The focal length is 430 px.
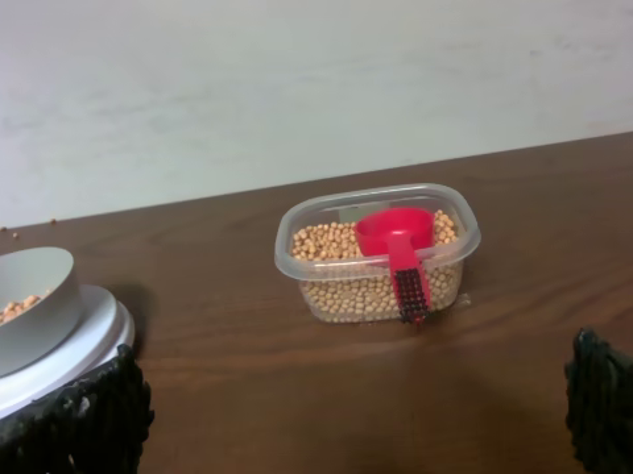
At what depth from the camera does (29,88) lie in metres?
0.555

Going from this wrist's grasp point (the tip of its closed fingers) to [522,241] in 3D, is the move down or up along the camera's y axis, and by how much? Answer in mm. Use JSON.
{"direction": "up", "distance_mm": 30}

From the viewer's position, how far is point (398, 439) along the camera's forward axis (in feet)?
0.849

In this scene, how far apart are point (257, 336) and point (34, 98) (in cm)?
44.7

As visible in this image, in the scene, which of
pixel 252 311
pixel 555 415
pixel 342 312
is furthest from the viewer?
pixel 252 311

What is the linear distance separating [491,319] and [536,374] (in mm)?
58

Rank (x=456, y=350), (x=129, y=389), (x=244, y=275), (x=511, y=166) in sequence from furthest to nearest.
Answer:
(x=511, y=166) → (x=244, y=275) → (x=456, y=350) → (x=129, y=389)

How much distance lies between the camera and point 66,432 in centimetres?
7.6

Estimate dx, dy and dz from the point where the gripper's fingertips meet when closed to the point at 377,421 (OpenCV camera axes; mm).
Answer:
(33, 85, 178)

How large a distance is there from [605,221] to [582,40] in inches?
10.45

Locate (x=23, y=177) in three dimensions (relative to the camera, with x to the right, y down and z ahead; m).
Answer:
(-0.404, -0.083, 0.617)

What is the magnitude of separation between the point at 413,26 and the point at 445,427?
17.88 inches

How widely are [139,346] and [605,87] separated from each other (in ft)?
2.103

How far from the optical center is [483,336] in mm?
314

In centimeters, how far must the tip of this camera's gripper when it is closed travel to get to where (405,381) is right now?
21.8

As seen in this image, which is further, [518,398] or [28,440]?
[518,398]

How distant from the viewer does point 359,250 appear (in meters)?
0.351

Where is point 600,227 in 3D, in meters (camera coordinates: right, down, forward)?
(0.281, -0.010, 0.401)

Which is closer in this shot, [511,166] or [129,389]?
[129,389]

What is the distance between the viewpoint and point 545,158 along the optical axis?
0.550m

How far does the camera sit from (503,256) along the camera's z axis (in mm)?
392

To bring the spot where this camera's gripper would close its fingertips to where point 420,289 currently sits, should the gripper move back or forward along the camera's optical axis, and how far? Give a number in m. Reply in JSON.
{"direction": "forward", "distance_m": 0.164}

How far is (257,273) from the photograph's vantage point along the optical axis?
443 mm

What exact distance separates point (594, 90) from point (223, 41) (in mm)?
489

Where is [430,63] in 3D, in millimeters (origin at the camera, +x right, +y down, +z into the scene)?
(146, -221, 534)

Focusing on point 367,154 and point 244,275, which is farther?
point 367,154

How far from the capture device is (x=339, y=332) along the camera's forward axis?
34.9 centimetres
